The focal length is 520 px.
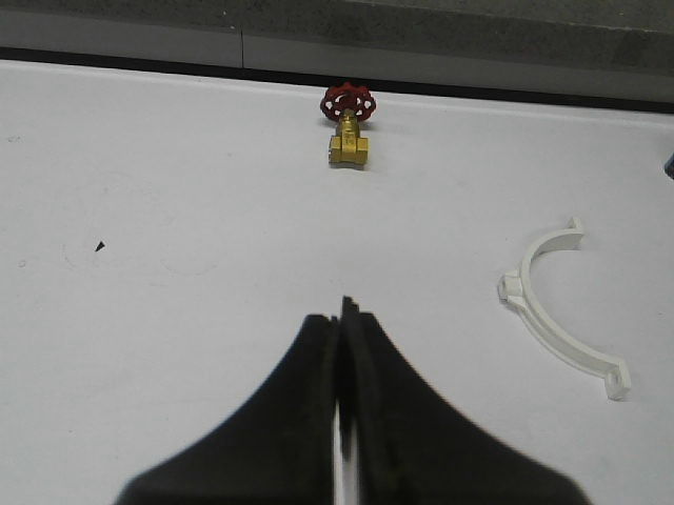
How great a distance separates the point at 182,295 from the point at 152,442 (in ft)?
0.327

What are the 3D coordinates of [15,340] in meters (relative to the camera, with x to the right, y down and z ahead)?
(-0.203, 0.070, 0.328)

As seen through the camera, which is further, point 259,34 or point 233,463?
point 259,34

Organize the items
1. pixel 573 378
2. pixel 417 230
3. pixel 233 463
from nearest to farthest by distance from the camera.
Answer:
pixel 233 463 → pixel 573 378 → pixel 417 230

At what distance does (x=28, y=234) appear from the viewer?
38.2 cm

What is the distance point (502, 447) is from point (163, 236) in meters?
0.362

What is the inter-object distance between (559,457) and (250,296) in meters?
0.223

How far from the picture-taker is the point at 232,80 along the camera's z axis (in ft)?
1.755

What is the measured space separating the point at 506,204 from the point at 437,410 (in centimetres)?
40.7

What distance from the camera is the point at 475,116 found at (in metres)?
0.539

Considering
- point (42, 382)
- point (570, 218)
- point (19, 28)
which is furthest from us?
point (19, 28)

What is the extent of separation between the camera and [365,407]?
7.9 centimetres

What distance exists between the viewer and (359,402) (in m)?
0.083

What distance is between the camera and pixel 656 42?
0.502 metres

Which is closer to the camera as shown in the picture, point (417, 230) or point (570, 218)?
point (417, 230)

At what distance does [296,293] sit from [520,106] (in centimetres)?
34.1

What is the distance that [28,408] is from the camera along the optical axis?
302 millimetres

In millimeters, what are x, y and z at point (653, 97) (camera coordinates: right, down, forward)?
(344, -144, 567)

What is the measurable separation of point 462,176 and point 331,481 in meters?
0.437

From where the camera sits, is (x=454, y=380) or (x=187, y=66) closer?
(x=454, y=380)

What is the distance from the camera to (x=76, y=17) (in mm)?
489

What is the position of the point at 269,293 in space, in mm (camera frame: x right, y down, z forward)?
(-50, 46, 372)

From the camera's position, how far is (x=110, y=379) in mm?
319
